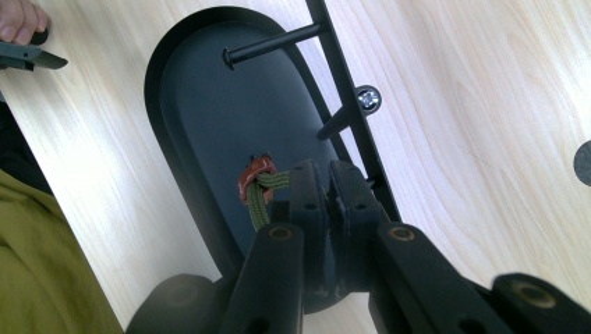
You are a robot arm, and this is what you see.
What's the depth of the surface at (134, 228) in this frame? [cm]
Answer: Roughly 30.7 cm.
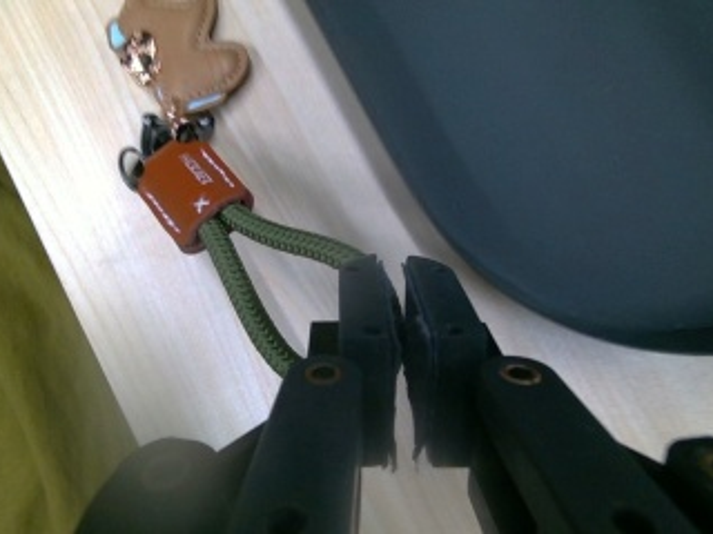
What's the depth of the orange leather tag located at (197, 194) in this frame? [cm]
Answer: Roughly 14.6 cm.
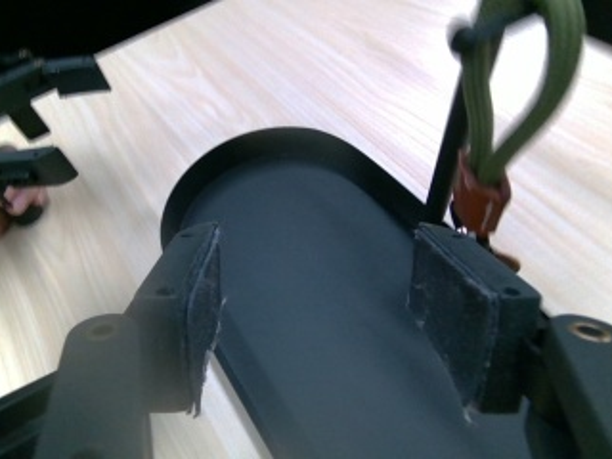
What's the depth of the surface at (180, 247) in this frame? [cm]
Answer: Roughly 9.1 cm.
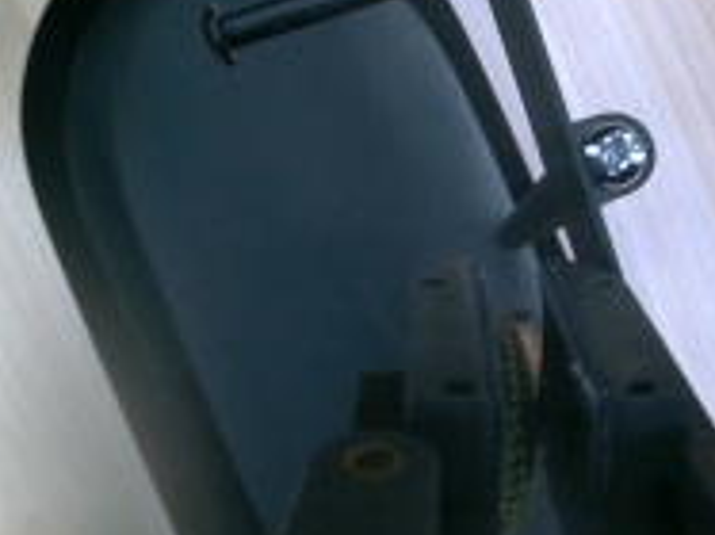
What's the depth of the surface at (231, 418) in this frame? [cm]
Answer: Roughly 30.6 cm.
